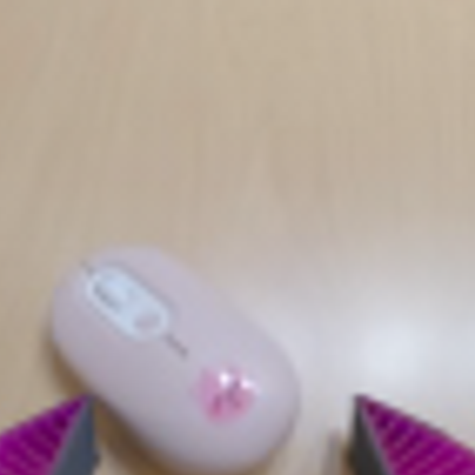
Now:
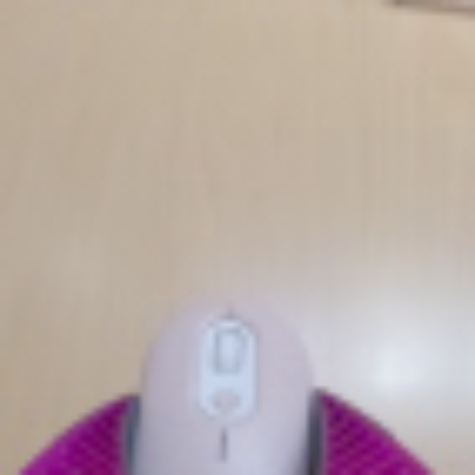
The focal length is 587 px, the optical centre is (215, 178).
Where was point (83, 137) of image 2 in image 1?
[108, 27]
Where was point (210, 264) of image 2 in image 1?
[234, 118]
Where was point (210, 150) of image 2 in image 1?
[229, 35]
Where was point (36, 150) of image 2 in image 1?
[64, 38]
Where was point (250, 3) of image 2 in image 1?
out of view
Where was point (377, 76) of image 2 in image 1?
out of view
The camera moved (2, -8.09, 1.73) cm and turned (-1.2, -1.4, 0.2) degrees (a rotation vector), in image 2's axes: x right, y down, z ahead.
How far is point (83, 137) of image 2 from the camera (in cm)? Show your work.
In image 1: (108, 27)
Lens distortion: too large to triangulate
Depth: about 35.1 cm
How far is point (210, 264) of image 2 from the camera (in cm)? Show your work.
In image 1: (234, 118)
Lens distortion: small
Without the rotation = (234, 118) rotated by (1.2, 1.4, -0.2) degrees = (248, 105)
Parallax in y = 105 - 264 = -159 px
Pixels from centre = 105 - 178 = -73 px
Depth = (focal length * move down - pixels from centre * move ahead) / parallax = (587 * (-8.09) - (-73) * 1.73) / (-159) = (-4748.83 - (-126.29)) / (-159) = -4622.54 / (-159) = 29.1 cm
